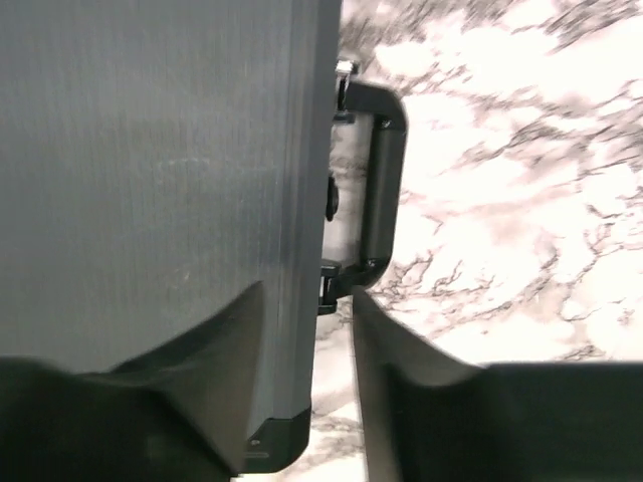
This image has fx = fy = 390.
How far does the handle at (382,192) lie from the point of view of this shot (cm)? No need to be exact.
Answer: 26 cm
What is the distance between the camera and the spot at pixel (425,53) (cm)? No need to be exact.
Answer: 26 cm
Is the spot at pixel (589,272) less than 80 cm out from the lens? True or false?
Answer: true
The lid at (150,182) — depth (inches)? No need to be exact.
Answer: 7 in
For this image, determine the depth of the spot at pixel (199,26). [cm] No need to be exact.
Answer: 15 cm
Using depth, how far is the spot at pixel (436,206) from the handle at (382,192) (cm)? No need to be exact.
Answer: 5 cm
